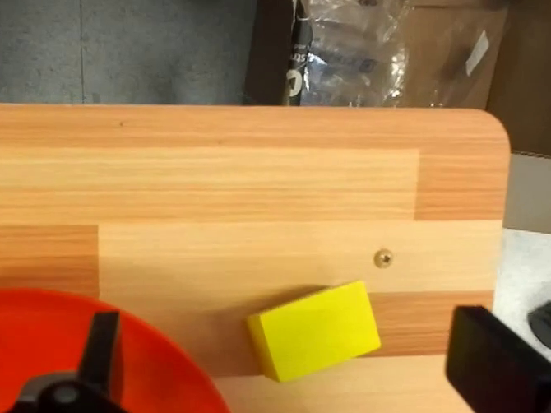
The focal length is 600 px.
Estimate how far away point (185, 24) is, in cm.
77.0
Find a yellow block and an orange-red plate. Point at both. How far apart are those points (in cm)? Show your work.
Yellow block: at (312, 331), depth ~ 24.1 cm
Orange-red plate: at (1, 336), depth ~ 24.0 cm
Gap in the image plane ~ 12.4 cm
Depth gap = 24.1 - 24.0 = 0.1 cm
Distance = sqrt(gap in the image plane**2 + depth gap**2) = sqrt(12.4**2 + 0.1**2) = 12.4 cm
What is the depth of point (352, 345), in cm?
24.1
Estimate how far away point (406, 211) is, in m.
0.26
